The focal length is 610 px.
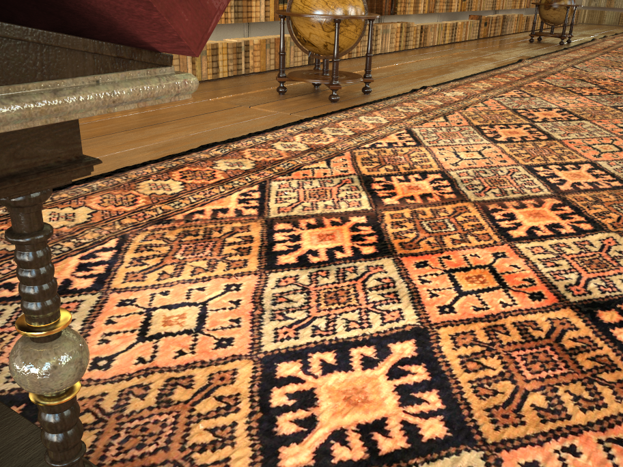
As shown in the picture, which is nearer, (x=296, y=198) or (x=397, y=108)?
(x=296, y=198)

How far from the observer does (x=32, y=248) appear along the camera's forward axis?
118 centimetres

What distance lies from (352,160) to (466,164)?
0.92 meters

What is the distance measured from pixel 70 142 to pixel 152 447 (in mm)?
1090

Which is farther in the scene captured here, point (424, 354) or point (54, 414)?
point (424, 354)

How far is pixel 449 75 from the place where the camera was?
9711mm

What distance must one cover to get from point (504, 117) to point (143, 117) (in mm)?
3866

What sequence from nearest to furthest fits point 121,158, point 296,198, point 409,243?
point 409,243 → point 296,198 → point 121,158

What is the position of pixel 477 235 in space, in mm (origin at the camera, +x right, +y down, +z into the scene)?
(961, 14, 3477)

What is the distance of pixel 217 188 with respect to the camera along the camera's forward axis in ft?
13.5

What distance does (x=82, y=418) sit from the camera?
1965 millimetres

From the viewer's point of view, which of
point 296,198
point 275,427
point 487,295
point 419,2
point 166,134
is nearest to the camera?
point 275,427

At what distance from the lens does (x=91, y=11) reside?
106cm

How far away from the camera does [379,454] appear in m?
1.85

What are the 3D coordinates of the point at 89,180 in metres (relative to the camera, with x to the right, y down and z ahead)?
(-1.52, -0.36, 4.19)

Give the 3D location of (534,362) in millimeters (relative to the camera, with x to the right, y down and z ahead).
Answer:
(861, 497, 2319)

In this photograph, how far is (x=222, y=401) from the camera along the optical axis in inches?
81.1

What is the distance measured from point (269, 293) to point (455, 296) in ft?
2.83

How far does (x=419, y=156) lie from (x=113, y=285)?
9.90ft

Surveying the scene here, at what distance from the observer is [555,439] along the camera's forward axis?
6.29ft

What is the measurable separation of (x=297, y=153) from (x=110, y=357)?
299cm

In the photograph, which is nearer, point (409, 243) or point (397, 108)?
point (409, 243)

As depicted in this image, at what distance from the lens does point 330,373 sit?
87.4 inches
